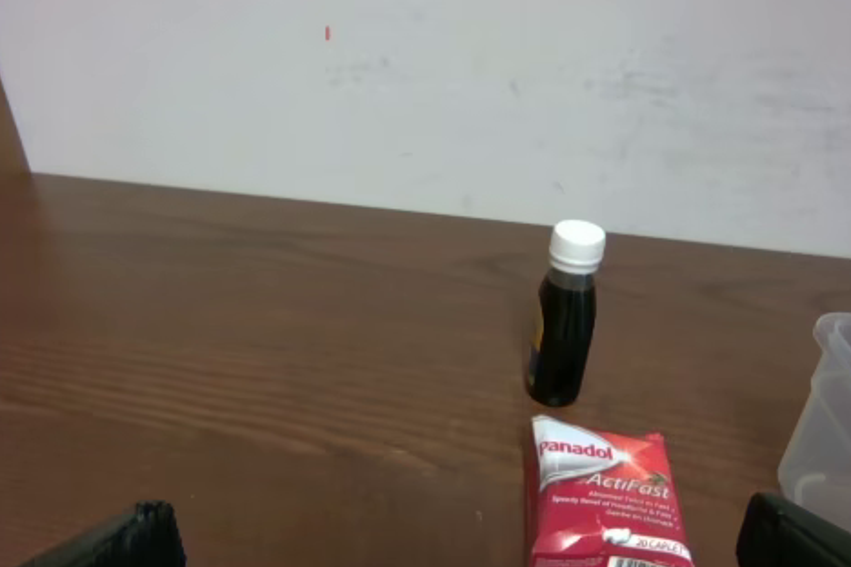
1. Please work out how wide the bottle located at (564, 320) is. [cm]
3.1 centimetres wide.
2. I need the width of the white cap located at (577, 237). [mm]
The white cap located at (577, 237): about 27 millimetres.
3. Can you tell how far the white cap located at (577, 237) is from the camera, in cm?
Its depth is about 31.9 centimetres.
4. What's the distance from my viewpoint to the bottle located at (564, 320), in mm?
It's about 338 millimetres away.
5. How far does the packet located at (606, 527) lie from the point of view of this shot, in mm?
The camera is 252 millimetres from the packet located at (606, 527).
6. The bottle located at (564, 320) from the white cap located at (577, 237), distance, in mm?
Roughly 49 millimetres in a straight line.
